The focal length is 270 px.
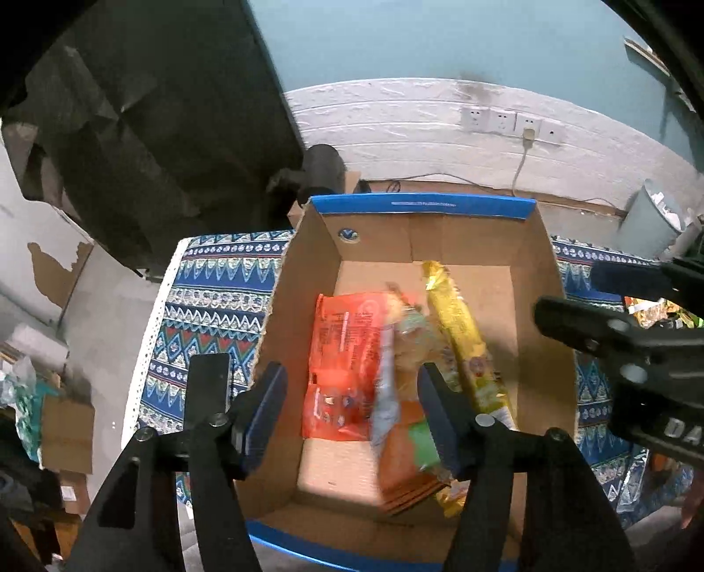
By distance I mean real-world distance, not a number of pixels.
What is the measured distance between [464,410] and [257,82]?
0.750 m

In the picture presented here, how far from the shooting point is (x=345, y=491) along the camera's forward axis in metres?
0.222

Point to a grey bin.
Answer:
(656, 216)

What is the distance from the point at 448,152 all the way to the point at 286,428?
85.1 centimetres

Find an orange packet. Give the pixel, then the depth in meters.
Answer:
(343,352), 0.240 meters

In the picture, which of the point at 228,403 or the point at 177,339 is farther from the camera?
the point at 177,339

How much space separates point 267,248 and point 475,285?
0.282 m

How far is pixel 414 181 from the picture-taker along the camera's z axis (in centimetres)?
86.7

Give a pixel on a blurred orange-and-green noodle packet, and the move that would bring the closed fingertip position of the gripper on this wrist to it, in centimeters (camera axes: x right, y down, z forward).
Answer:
(401, 423), offset (3.7, 5.6, 4.7)

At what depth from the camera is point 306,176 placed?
0.709 meters

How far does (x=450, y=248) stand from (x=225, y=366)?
12.31 inches

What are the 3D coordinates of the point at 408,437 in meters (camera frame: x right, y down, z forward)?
(0.040, 0.098, 0.168)

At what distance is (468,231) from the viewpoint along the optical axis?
255 millimetres

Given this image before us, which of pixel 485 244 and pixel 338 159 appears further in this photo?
pixel 338 159

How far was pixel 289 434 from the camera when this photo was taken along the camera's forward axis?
0.223 meters

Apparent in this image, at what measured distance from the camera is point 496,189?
0.800 metres

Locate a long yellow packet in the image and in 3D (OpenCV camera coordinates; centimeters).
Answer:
(467, 343), at (10.4, 4.2, 22.4)

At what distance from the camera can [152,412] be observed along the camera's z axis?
0.295 meters

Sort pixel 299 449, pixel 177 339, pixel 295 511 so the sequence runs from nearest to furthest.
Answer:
pixel 295 511
pixel 299 449
pixel 177 339

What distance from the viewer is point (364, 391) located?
0.214 m

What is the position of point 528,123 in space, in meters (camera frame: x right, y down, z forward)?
(0.523, -0.508, 0.543)
